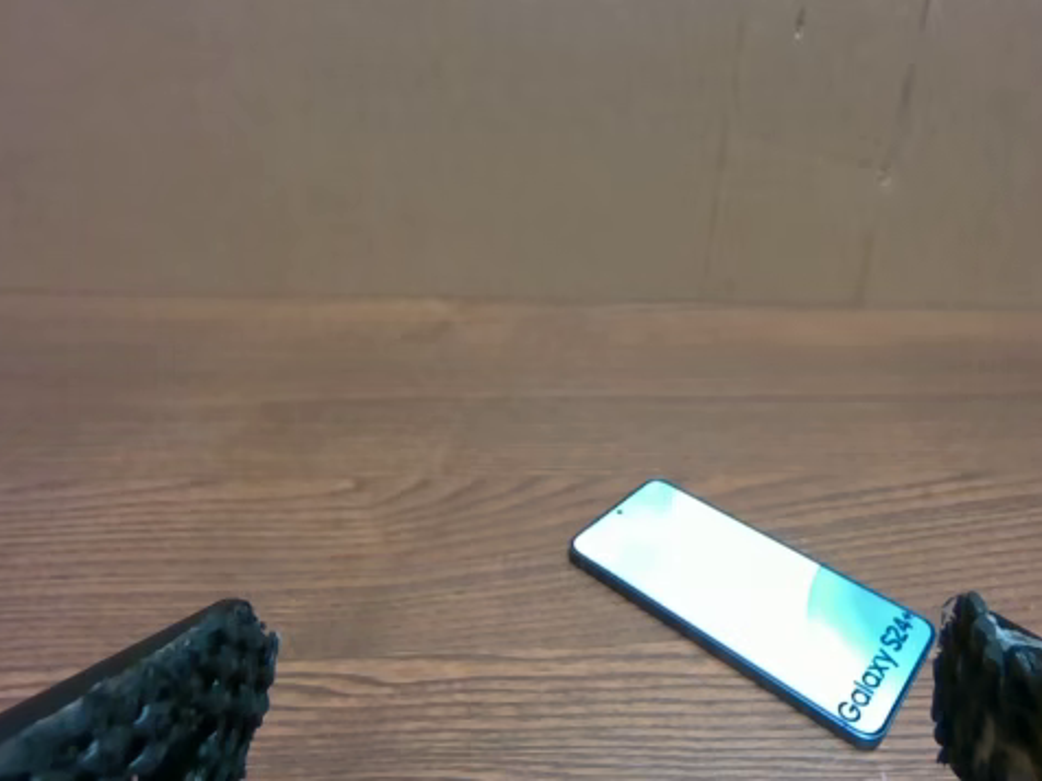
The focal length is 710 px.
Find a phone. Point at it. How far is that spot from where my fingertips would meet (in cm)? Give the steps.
Where the fingertips would meet: at (605, 639), depth ≈ 9.5 cm
Phone: at (813, 635), depth ≈ 30.6 cm
Ahead = object depth − fingertip depth = 30.6 − 9.5 = 21.1 cm
Right of the fingertips ≈ 8.7 cm
Down from the fingertips ≈ 7.3 cm
Straight-line distance = √(ahead² + right² + down²) = √(21.1² + 8.7² + 7.3²) = 24.0 cm
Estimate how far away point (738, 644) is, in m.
0.300
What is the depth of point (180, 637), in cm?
7.8
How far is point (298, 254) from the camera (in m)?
0.590
